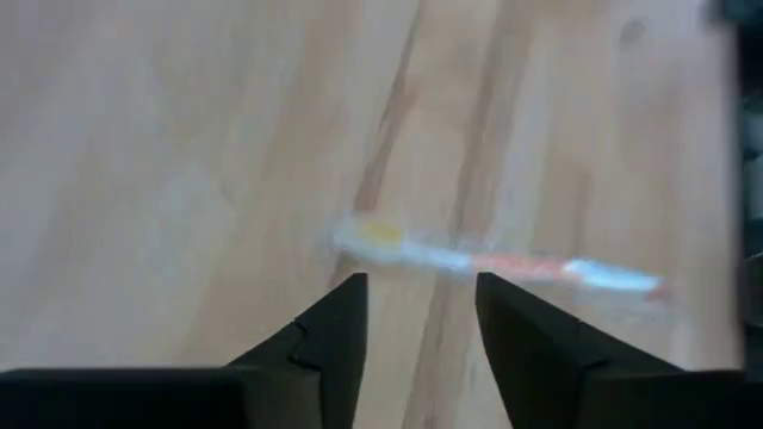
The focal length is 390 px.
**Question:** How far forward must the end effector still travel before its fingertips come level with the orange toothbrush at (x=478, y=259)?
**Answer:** Around 0.084 metres to go.

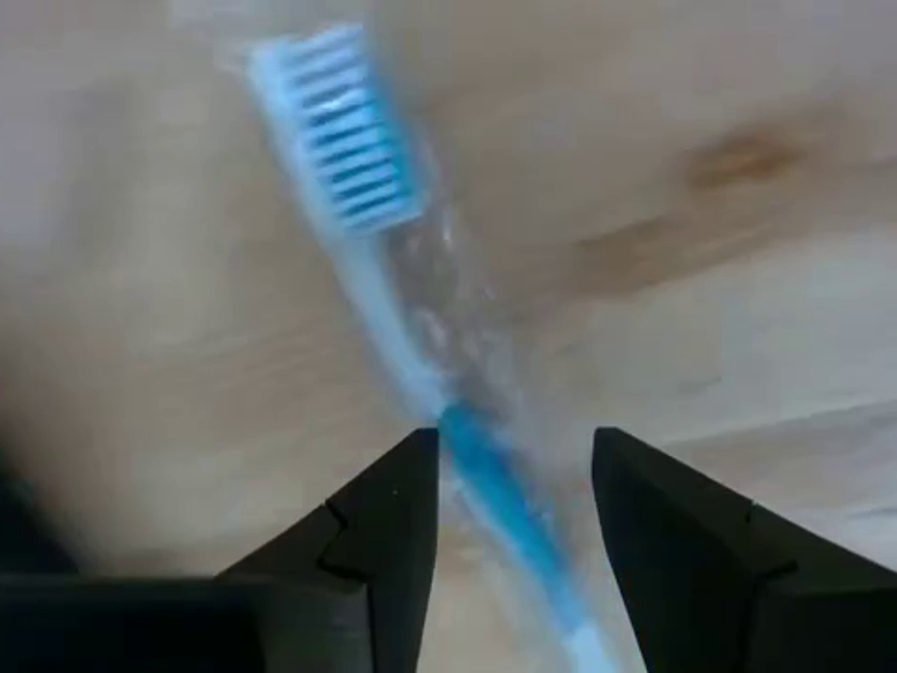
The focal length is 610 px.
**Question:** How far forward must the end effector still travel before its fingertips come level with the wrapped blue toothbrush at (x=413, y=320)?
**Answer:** Around 0.016 metres to go.

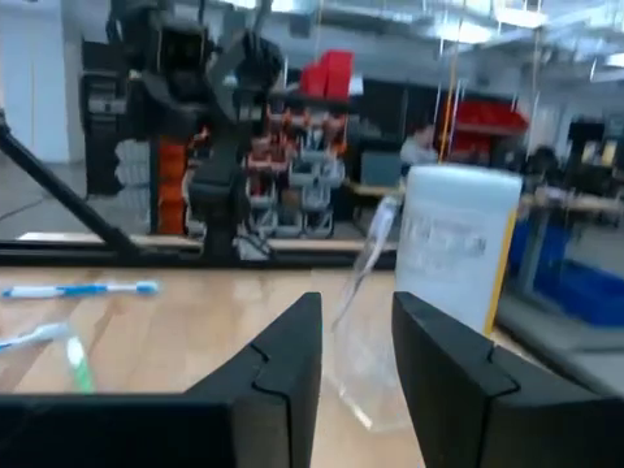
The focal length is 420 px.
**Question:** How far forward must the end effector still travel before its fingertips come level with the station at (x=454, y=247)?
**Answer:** Around 0.257 metres to go.

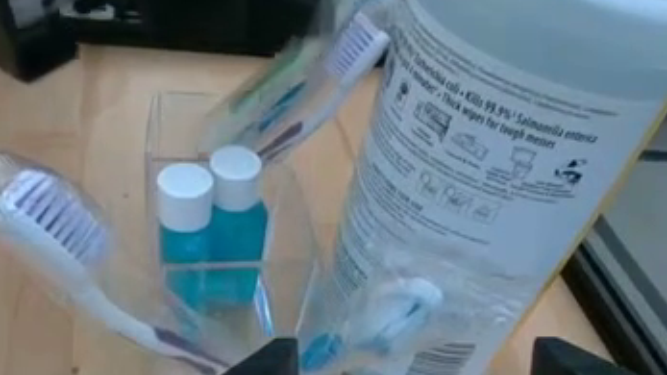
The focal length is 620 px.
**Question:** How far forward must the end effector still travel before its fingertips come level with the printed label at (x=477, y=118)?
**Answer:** Around 0.111 metres to go.

